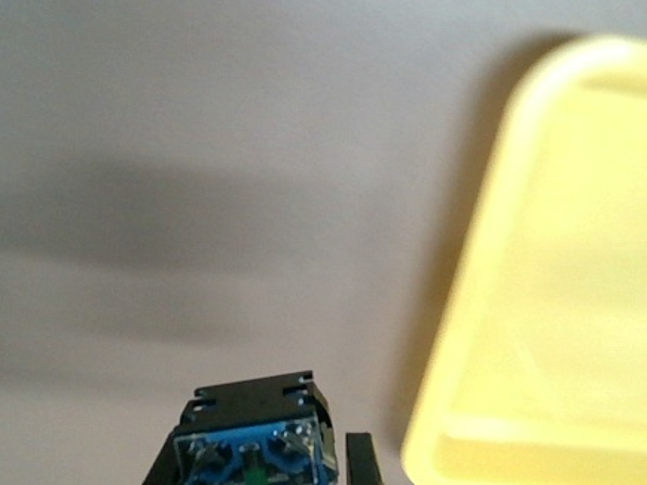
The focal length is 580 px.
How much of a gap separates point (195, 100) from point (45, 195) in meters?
0.09

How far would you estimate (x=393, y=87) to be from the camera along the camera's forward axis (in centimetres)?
25.8

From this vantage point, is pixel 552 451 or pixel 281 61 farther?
pixel 552 451

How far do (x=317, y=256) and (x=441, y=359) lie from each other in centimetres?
8.2

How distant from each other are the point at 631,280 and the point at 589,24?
13.9 centimetres

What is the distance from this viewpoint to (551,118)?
0.27 m

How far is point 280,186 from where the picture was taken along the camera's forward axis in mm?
276

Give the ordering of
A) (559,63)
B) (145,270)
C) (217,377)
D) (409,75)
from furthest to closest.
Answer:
(217,377) → (145,270) → (409,75) → (559,63)

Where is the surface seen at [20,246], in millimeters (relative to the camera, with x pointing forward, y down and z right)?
(283, 2, -152)

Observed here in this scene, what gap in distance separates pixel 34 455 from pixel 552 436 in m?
0.32

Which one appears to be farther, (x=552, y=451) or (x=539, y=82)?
(x=552, y=451)

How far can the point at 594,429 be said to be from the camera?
0.36 m

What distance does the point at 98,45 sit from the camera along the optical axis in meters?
0.24

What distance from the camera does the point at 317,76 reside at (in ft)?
0.83

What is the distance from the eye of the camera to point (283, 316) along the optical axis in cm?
31.0

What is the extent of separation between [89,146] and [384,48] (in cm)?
14.0

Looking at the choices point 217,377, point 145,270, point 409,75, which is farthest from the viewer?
point 217,377

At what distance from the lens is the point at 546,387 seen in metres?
0.34

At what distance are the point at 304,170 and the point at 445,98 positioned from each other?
0.236 feet

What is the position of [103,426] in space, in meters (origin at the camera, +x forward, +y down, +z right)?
(0.339, 0.110, -0.132)

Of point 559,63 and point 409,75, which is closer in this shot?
point 559,63

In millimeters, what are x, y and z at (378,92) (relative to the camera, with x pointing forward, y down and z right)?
(259, -67, 24)

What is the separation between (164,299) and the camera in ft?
0.99
